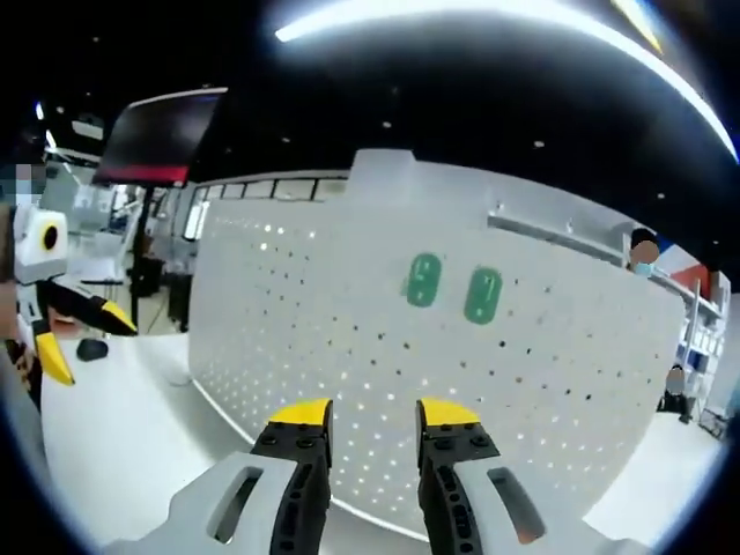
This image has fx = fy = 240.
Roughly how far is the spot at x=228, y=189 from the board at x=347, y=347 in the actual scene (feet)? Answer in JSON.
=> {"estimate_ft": 18.1}
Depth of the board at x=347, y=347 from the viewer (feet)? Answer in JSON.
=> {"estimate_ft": 0.8}
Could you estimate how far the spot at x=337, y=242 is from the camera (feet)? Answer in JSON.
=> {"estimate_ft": 0.8}
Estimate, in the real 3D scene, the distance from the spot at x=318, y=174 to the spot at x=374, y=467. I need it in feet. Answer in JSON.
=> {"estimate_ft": 13.3}
